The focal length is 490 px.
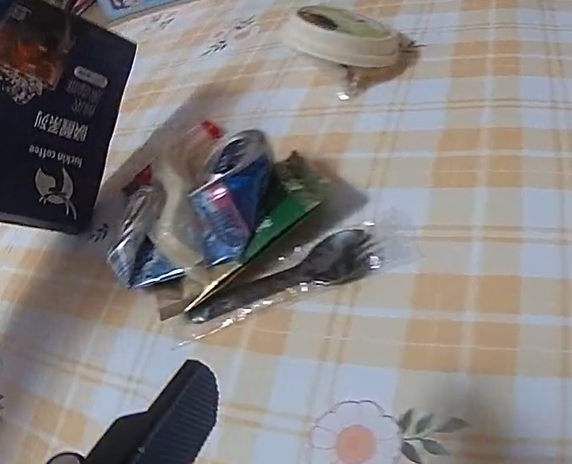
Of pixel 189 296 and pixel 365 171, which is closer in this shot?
pixel 189 296

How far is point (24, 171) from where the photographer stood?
0.961ft

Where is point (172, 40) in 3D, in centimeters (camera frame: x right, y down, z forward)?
(-14.1, -21.7, 53.2)

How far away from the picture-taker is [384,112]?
307mm

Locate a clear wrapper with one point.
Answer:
(304, 268)

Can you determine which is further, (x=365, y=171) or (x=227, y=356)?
(x=365, y=171)

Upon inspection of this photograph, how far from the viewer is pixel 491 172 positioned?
24.5 cm

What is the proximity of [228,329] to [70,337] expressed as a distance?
0.387 ft

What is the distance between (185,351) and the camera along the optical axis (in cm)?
24.6

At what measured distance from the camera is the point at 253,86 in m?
0.388

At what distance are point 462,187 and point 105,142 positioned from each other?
26.2 centimetres

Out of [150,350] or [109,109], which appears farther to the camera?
[109,109]

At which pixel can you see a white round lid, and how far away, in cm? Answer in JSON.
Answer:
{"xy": [348, 33], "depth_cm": 30.7}

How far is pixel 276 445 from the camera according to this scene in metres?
0.197

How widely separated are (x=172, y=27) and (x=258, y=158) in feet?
1.317

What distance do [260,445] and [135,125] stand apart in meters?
0.314

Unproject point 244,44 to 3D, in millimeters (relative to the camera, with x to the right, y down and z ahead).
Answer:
(-47, -178, 450)

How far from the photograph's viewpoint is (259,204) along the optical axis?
0.252m

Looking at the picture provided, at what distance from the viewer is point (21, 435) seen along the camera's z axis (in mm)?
252
